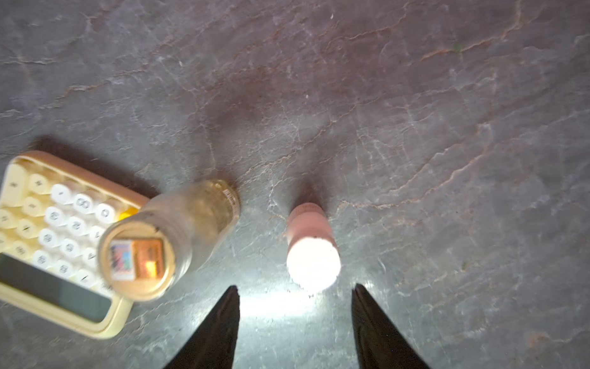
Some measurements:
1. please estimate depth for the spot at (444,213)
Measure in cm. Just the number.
19.5
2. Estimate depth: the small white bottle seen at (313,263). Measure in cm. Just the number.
12.5
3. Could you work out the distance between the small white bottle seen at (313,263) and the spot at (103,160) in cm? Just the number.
20.4
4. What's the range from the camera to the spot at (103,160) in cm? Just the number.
19.0
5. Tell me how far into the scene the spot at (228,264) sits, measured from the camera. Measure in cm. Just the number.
20.4
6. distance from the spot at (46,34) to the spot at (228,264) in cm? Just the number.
24.3
